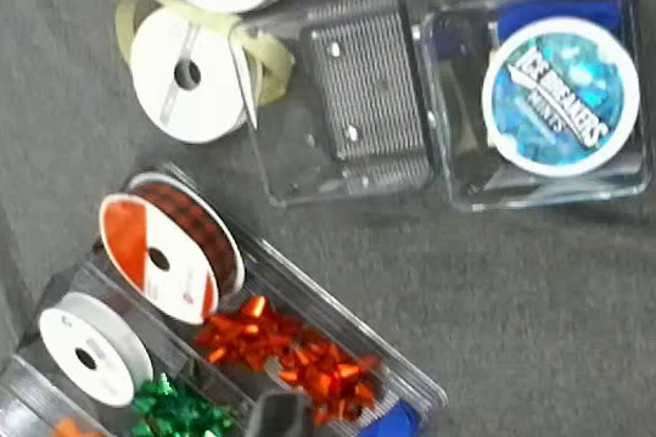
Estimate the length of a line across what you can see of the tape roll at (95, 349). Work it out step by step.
Physical size ≈ 7.4 cm
Opposite edges: (53, 307), (134, 388)
Size in the image = √((134 - 53)² + (388 - 307)²) = 115 px
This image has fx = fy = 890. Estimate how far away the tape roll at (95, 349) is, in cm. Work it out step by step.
Depth = focal length · physical size / size in the image = 890 · 7.4 / 115 = 57.3 cm
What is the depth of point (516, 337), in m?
0.56
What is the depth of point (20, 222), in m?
0.67
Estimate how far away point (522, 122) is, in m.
0.46
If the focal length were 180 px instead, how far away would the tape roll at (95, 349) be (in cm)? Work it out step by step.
Depth = focal length · physical size / size in the image = 180 · 7.4 / 115 = 11.6 cm
